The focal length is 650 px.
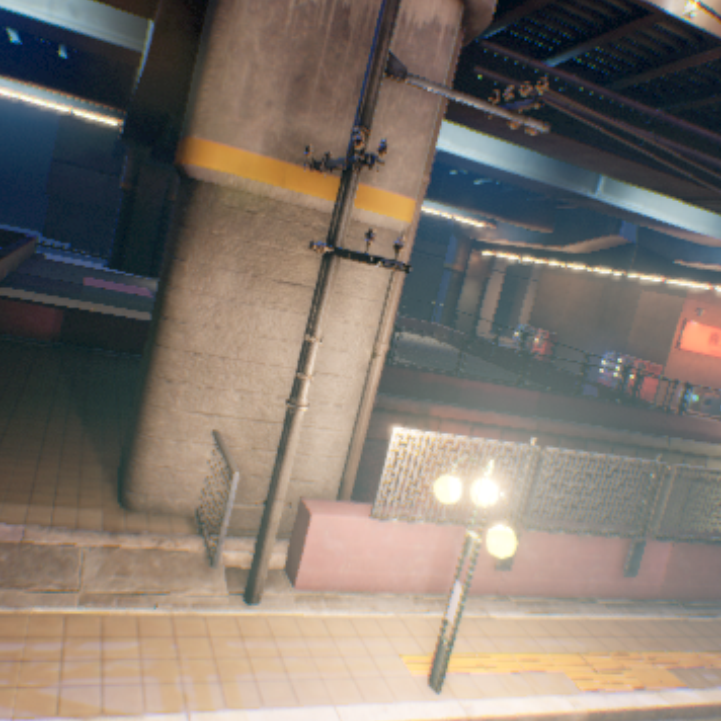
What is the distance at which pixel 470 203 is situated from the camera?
3257 centimetres

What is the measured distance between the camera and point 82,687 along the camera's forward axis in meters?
5.73

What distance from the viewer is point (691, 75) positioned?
13605mm

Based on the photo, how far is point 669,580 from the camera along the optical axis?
10.6m

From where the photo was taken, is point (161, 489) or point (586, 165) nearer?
point (161, 489)

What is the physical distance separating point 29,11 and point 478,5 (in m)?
11.7

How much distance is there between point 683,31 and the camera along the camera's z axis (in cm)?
1196

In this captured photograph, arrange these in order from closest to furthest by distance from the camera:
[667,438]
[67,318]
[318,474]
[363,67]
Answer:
[363,67]
[318,474]
[67,318]
[667,438]

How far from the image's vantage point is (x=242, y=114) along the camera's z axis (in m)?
7.89

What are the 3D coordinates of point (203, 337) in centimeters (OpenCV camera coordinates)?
(-206, -33, 844)

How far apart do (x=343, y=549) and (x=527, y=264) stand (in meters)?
57.5

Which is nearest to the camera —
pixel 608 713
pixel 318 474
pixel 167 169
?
pixel 608 713

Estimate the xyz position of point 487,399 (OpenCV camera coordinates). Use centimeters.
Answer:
(416, 123, 2167)

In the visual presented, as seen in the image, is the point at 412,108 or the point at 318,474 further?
the point at 318,474

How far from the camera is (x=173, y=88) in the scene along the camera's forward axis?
14852mm

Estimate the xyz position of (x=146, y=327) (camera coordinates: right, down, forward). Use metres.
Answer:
(-5.70, -0.94, 17.08)

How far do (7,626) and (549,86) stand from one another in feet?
45.5

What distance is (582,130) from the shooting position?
577 inches

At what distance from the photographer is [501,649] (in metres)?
8.04

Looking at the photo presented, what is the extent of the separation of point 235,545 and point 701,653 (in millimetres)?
6471

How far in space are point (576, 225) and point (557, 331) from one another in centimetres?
1125

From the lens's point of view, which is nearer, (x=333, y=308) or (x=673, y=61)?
(x=333, y=308)

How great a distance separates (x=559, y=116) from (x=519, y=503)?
31.2ft
